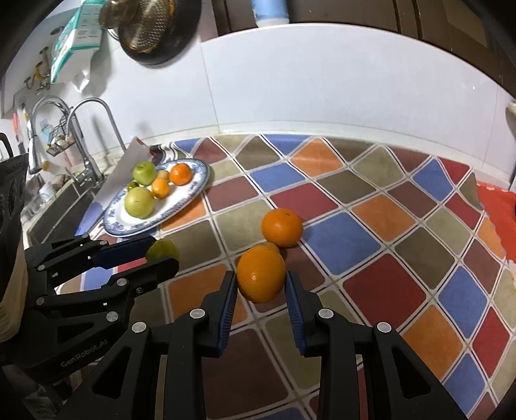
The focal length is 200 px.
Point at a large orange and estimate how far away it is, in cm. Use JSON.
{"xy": [260, 268], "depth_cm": 10.8}
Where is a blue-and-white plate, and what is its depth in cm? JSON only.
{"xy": [121, 225], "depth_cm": 26.2}
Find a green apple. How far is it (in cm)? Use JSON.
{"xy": [144, 172], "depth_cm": 32.8}
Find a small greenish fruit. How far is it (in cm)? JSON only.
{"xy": [162, 248], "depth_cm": 13.7}
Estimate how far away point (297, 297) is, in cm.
9.1
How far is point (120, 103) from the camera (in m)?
0.377
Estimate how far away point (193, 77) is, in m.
0.302
